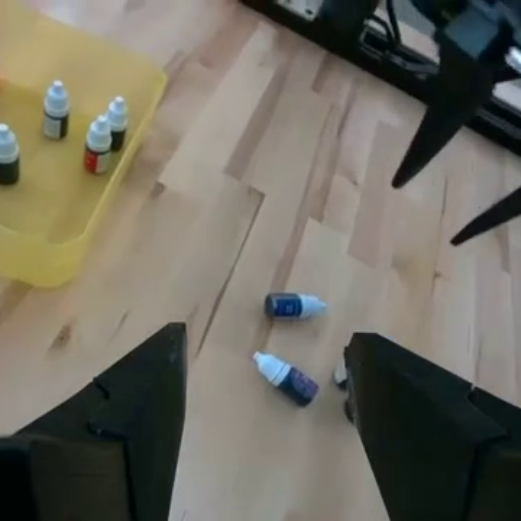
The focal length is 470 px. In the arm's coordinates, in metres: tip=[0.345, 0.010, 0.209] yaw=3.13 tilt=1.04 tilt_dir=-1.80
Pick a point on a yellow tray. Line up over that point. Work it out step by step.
Yellow tray: pixel (31, 243)
Spot straight below the gripper: (123, 504)
Error right in the image ≈ -0.078 m
Error up in the image ≈ 0.114 m
Image right, in the arm's axes = (cos(yaw), sin(yaw)) = (cos(3.13), sin(3.13)) = (-1.000, 0.012)
Image up, in the arm's axes = (-sin(yaw), cos(yaw)) = (-0.012, -1.000)
Move = error right × image right + error up × image up = -0.078 × (-1.000, 0.012) + 0.114 × (-0.012, -1.000) = (0.077, -0.115) m
Target = tip + move = (0.345, 0.010) + (0.077, -0.115) = (0.422, -0.105) m
Distance to move = √(0.077² + (-0.115)²) = 0.138 m
Lined up to begin with (within 0.02 m)? 0.138 ≥ 0.02, so no
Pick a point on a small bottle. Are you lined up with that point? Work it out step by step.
Small bottle: pixel (285, 377)
Spot straight below the gripper: (123, 504)
Error right in the image ≈ 0.094 m
Error up in the image ≈ 0.081 m
Image right, in the arm's axes = (cos(yaw), sin(yaw)) = (cos(3.13), sin(3.13)) = (-1.000, 0.012)
Image up, in the arm's axes = (-sin(yaw), cos(yaw)) = (-0.012, -1.000)
Move = error right × image right + error up × image up = 0.094 × (-1.000, 0.012) + 0.081 × (-0.012, -1.000) = (-0.095, -0.080) m
Target = tip + move = (0.345, 0.010) + (-0.095, -0.080) = (0.250, -0.070) m
Distance to move = √((-0.095)² + (-0.080)²) = 0.124 m
Lined up (within 0.02 m)? 0.124 ≥ 0.02, so no
